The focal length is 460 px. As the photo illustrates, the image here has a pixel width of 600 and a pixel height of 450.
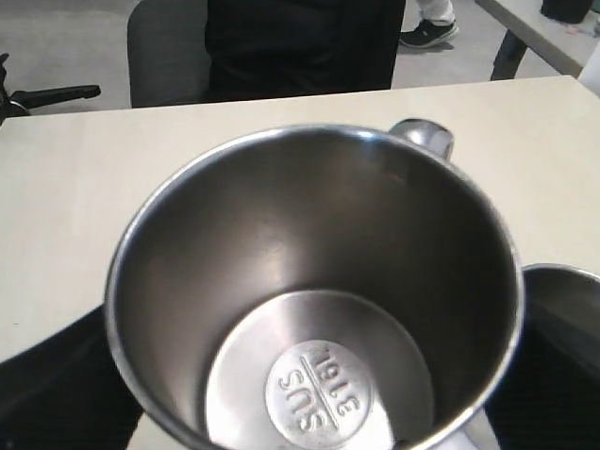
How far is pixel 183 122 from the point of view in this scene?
1.473 feet

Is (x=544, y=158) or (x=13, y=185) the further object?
(x=544, y=158)

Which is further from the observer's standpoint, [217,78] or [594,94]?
[217,78]

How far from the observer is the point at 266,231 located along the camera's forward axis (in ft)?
0.445

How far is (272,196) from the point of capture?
13.0 cm

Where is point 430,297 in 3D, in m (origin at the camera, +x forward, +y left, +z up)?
(0.124, -0.034, -0.019)

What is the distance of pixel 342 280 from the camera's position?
0.147m

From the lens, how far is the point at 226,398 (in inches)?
2.53

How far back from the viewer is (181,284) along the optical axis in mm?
118

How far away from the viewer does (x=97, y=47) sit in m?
1.824

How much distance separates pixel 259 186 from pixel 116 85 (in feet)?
5.600

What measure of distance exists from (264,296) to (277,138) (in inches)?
1.98

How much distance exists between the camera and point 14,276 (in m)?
0.309

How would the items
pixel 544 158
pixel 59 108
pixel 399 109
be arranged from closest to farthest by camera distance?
pixel 544 158 → pixel 399 109 → pixel 59 108

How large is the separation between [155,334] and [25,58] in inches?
78.45

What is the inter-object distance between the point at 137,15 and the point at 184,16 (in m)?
0.106

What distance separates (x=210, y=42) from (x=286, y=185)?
23.19 inches

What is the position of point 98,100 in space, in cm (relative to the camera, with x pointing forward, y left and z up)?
(155.5, 67.6, 41.8)

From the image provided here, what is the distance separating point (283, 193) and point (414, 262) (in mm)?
41

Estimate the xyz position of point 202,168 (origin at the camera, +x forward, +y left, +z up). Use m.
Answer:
(0.114, 0.024, 0.014)

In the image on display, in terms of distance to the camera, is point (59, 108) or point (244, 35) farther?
point (59, 108)

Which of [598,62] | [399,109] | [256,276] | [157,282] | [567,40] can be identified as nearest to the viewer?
[157,282]

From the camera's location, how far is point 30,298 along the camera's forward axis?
0.981 feet
